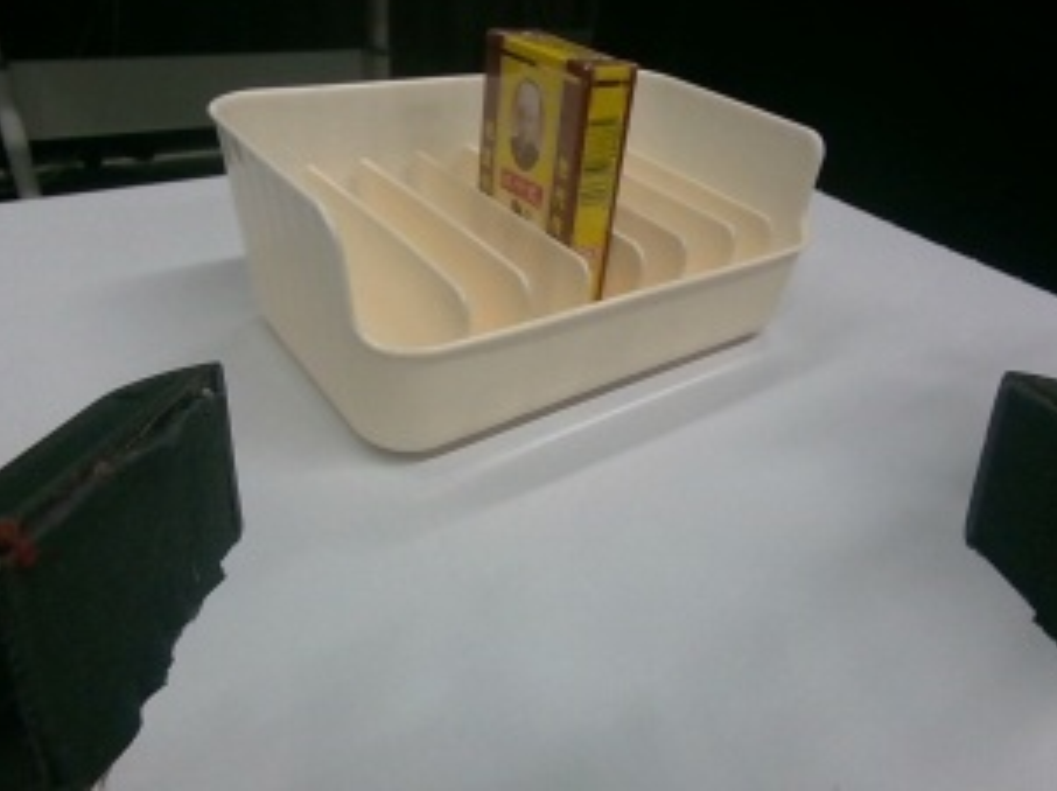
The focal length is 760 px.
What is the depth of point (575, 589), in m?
0.23
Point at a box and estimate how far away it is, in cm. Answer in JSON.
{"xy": [554, 117], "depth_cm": 26.7}
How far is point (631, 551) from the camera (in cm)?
24.5
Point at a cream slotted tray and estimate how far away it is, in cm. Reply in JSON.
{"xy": [435, 323], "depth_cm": 26.2}
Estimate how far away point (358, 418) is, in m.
0.26
